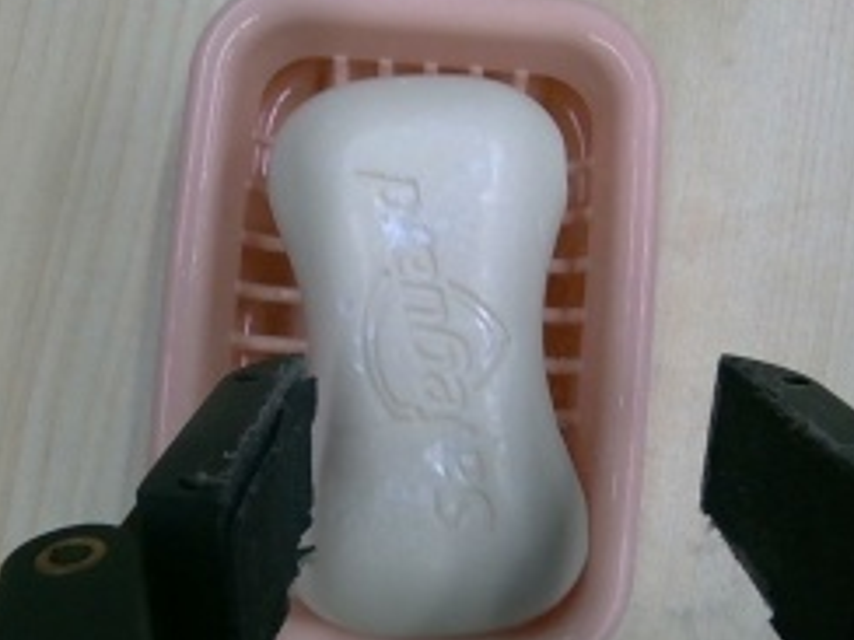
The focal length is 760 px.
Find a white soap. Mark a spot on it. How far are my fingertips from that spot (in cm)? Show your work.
Where the fingertips would meet: pixel (509, 414), depth ≈ 11.4 cm
White soap: pixel (439, 354), depth ≈ 11.6 cm
Forward = object depth − fingertip depth = 11.6 − 11.4 = 0.2 cm
Right of the fingertips ≈ -1.0 cm
Down from the fingertips ≈ -0.9 cm
Total distance = √(forward² + right² + down²) = √(0.2² + (-1.0)² + (-0.9)²) = 1.4 cm
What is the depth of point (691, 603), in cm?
16.1
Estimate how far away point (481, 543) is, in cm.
11.5
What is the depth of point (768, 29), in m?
0.168
